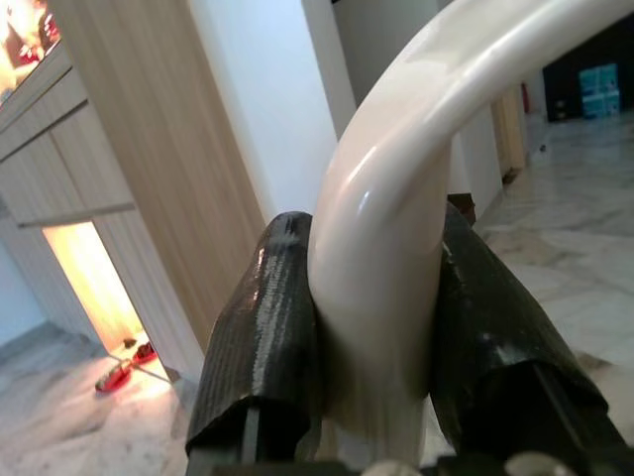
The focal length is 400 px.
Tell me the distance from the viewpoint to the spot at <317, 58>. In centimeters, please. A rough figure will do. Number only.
106
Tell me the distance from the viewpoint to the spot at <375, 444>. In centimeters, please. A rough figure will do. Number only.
7
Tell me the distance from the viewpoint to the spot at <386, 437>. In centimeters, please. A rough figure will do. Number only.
7
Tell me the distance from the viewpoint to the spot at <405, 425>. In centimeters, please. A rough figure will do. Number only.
7
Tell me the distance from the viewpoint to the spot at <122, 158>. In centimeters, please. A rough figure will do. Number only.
108
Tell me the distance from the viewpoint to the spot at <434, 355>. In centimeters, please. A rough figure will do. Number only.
6
